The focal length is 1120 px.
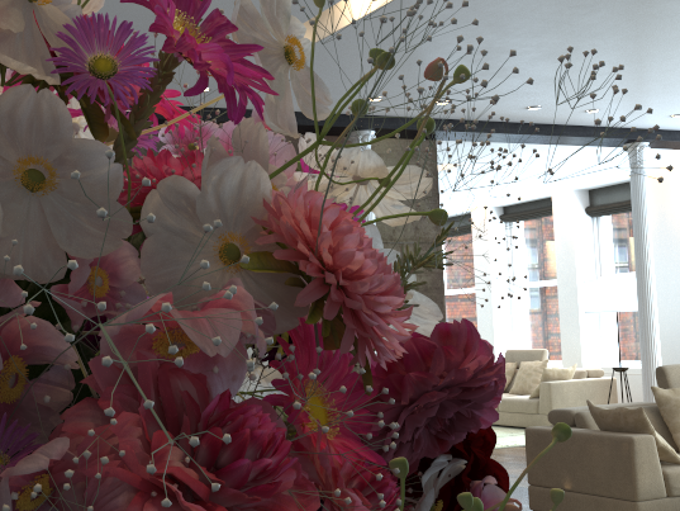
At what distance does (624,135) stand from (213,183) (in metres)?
10.4

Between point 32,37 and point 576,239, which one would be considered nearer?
point 32,37

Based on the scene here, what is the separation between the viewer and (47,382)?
386 millimetres

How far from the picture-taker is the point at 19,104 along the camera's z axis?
365 mm

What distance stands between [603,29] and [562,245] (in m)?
8.52

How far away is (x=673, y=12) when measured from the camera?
6.54m

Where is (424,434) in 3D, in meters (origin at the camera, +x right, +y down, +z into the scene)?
(0.04, 0.08, 0.51)

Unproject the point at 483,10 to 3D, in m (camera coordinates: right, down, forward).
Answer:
(0.78, -1.35, 6.27)

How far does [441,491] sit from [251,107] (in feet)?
26.5

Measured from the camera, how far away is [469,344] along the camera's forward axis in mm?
501

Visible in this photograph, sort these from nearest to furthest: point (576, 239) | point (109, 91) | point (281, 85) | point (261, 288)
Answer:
point (109, 91)
point (261, 288)
point (281, 85)
point (576, 239)

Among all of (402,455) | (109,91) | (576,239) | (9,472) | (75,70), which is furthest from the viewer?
(576,239)

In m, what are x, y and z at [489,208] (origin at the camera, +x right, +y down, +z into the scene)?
(2.17, -0.69, 16.64)

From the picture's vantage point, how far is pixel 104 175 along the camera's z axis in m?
0.38

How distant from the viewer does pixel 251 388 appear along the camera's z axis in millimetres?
713

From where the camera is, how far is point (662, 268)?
1362 cm

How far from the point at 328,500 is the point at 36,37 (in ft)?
0.62

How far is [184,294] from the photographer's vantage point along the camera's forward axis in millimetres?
386

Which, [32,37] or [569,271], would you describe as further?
[569,271]

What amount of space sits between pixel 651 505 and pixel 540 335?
948 centimetres

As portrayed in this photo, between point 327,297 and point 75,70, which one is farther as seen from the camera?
point 327,297

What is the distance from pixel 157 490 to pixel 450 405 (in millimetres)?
208

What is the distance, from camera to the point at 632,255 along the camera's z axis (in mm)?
14578
